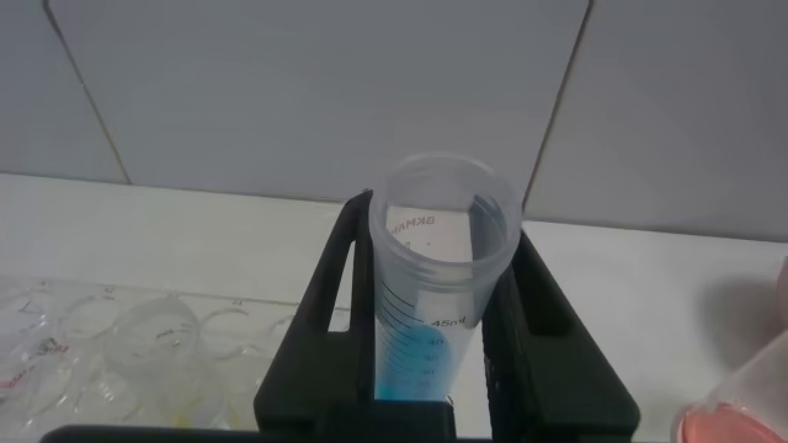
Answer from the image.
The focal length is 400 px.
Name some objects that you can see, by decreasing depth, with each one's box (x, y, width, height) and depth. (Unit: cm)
clear plastic cup: [52, 283, 91, 142]; 27.9 cm
clear plastic cup: [369, 153, 153, 247]; 11.8 cm

